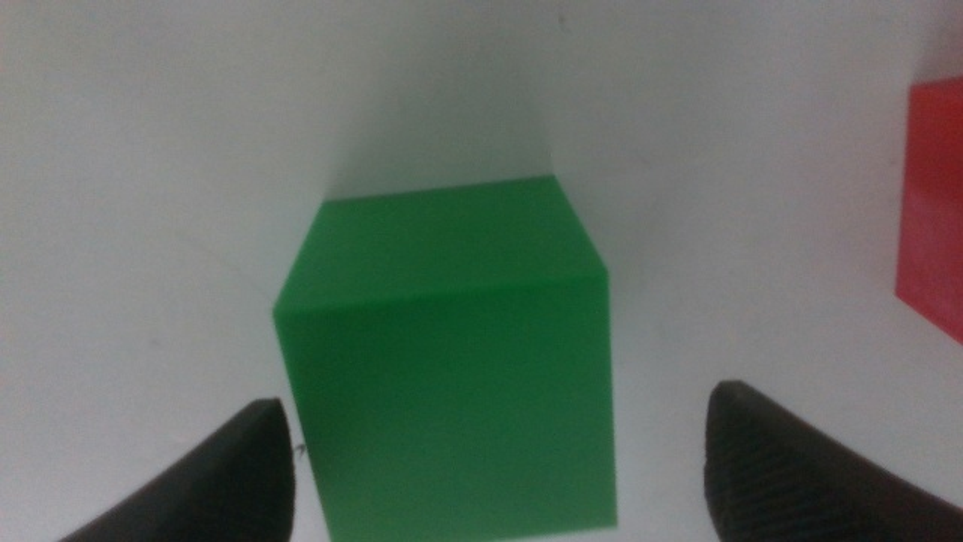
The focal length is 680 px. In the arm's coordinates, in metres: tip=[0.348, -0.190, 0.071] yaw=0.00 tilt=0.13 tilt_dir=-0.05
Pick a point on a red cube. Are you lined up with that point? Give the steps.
Red cube: at (930, 228)
Going straight down, the gripper lands at: (504, 448)
Offset right in the image ≈ 0.097 m
Offset up in the image ≈ 0.025 m
Image right, in the arm's axes = (cos(yaw), sin(yaw)) = (cos(0.00), sin(0.00)) = (1.000, 0.000)
Image up, in the arm's axes = (-sin(yaw), cos(yaw)) = (0.000, 1.000)
Move = offset right * image right + offset up * image up = 0.097 * (1.000, 0.000) + 0.025 * (0.000, 1.000) = (0.097, 0.025) m
Goal = tip + move = (0.348, -0.190) + (0.097, 0.025) = (0.445, -0.165) m
Length of the move = sqrt(0.097^2 + 0.025^2) = 0.100 m
Lined up (within 0.02 m)? 0.100 >= 0.02, so no
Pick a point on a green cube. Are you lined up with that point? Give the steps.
Green cube: at (443, 306)
Going straight down, the gripper lands at: (504, 448)
Offset right in the image ≈ -0.010 m
Offset up in the image ≈ 0.032 m
Image right, in the arm's axes = (cos(yaw), sin(yaw)) = (cos(0.00), sin(0.00)) = (1.000, 0.000)
Image up, in the arm's axes = (-sin(yaw), cos(yaw)) = (0.000, 1.000)
Move = offset right * image right + offset up * image up = -0.010 * (1.000, 0.000) + 0.032 * (0.000, 1.000) = (-0.010, 0.032) m
Goal = tip + move = (0.348, -0.190) + (-0.010, 0.032) = (0.338, -0.158) m
Length of the move = sqrt((-0.010)^2 + 0.032^2) = 0.034 m
Lined up (within 0.02 m)? 0.034 >= 0.02, so no
